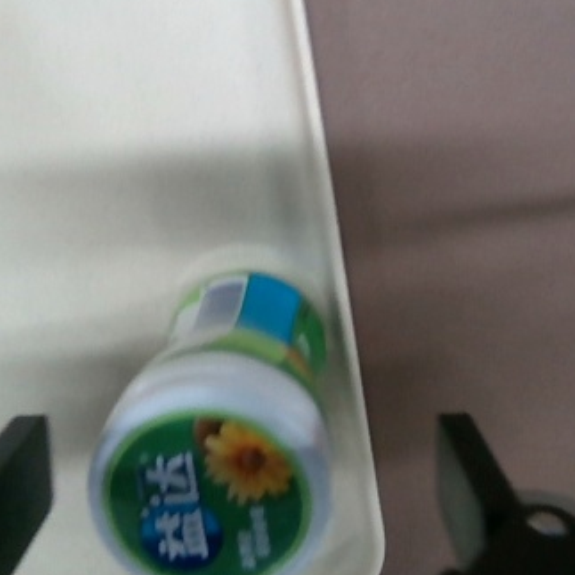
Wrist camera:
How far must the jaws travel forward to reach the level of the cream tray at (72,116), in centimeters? Projected onto the approach axis, the distance from the fingertips to the cream tray at (72,116) comes to 7.1 centimetres.
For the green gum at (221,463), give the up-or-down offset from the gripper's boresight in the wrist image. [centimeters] Measured in the wrist cam image, the green gum at (221,463)'s vertical distance from the end effector's aim line is 0.5 centimetres down.
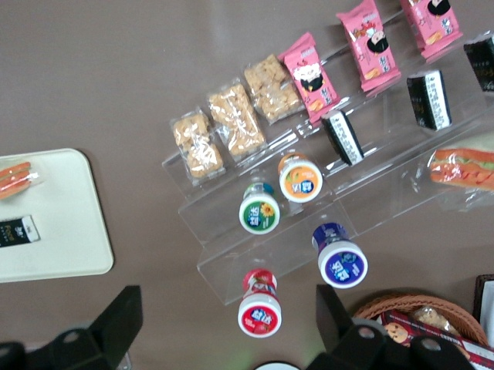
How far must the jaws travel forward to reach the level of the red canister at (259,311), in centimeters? Projected onto the approach axis, the distance from the fingertips to the red canister at (259,311) comes to 20.0 centimetres.
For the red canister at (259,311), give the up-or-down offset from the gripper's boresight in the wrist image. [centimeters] Measured in the wrist cam image, the red canister at (259,311)'s vertical distance from the end effector's aim line is 13.1 centimetres down.
